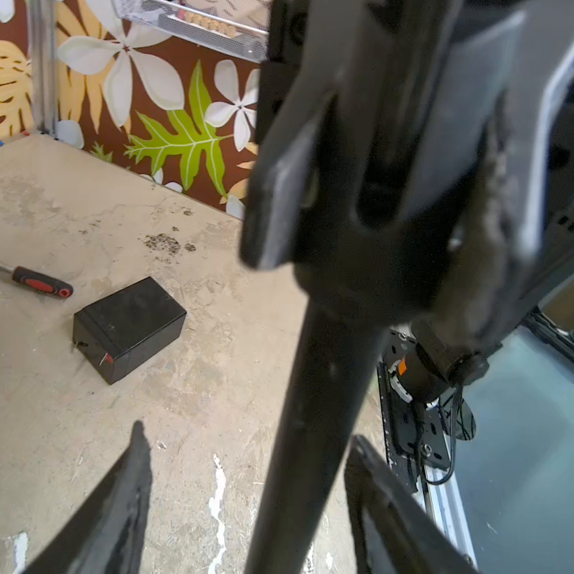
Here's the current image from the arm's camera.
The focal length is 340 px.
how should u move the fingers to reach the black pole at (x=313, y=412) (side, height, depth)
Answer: 0.5 inches right, 1.2 inches up, 0.5 inches back.
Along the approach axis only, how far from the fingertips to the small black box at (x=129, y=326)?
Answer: 9.2 inches.
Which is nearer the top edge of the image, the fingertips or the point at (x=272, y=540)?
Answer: The fingertips.
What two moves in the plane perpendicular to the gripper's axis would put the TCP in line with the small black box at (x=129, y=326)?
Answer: 5.2 inches left, 5.2 inches down.
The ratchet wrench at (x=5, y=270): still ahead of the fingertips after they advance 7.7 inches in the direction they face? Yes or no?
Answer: Yes.
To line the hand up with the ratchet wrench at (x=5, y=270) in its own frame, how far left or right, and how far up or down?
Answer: 11.5 inches left, 4.0 inches down.
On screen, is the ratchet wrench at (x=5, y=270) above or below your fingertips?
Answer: Above.
